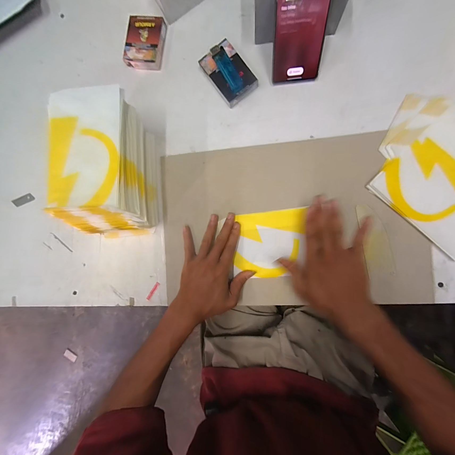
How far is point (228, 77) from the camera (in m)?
0.336
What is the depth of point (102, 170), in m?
0.278
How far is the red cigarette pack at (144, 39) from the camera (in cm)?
37.0
